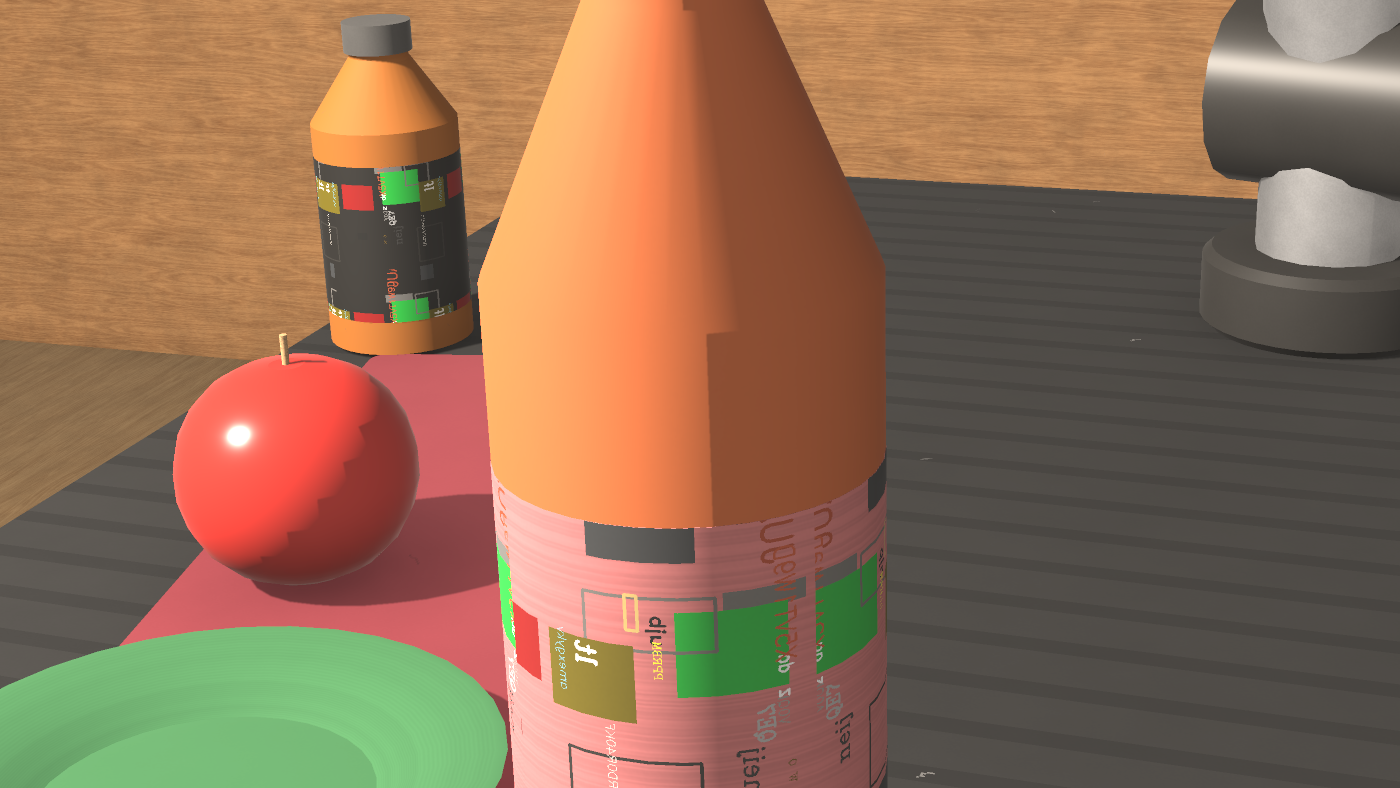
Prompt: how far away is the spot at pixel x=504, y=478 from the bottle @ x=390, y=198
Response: 20.9 inches

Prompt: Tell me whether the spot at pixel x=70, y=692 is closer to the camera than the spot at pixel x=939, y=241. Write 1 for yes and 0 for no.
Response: 1

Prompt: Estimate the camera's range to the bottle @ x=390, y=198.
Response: 35.2 inches

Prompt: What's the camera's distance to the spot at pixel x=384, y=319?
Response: 35.9 inches

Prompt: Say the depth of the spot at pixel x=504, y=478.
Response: 15.1 inches

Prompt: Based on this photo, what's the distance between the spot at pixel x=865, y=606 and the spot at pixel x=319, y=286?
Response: 132.9 inches

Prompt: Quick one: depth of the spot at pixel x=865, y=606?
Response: 15.3 inches

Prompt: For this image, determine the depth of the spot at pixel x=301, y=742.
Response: 23.2 inches

